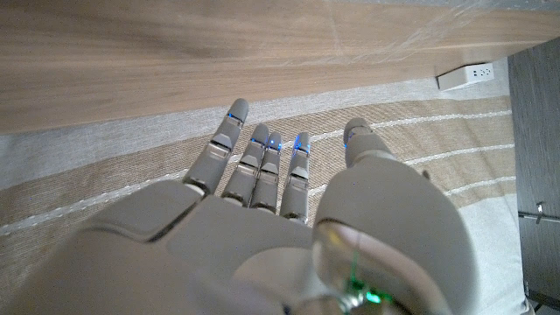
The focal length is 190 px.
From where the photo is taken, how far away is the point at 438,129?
0.559m

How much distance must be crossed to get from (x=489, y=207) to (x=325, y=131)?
62.1 centimetres

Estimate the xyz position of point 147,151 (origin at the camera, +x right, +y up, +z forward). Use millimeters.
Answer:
(-204, 15, 306)

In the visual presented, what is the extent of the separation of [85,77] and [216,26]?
131mm

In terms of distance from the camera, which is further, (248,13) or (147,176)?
(147,176)

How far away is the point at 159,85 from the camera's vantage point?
22.3 cm

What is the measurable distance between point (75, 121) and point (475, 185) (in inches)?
37.37

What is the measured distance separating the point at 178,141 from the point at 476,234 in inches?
32.97

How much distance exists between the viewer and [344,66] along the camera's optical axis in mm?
312

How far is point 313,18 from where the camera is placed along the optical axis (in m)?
0.172

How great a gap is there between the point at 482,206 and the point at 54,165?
1007mm

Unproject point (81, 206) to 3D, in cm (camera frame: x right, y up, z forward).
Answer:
(-27.8, -5.8, 27.7)

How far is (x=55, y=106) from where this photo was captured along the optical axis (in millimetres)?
214

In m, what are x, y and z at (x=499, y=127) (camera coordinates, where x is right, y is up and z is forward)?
(0.758, 0.110, 0.659)

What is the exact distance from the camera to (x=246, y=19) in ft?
0.506

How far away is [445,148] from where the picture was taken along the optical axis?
0.563 metres

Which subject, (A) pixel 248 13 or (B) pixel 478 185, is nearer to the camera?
(A) pixel 248 13

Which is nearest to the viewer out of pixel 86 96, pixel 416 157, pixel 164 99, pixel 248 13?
pixel 248 13

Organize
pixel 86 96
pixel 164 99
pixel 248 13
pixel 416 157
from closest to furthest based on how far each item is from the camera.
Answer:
pixel 248 13, pixel 86 96, pixel 164 99, pixel 416 157

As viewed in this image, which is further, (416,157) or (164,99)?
(416,157)

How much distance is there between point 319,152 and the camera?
421 millimetres

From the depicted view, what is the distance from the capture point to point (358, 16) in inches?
7.23

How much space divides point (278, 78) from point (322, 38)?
92 mm
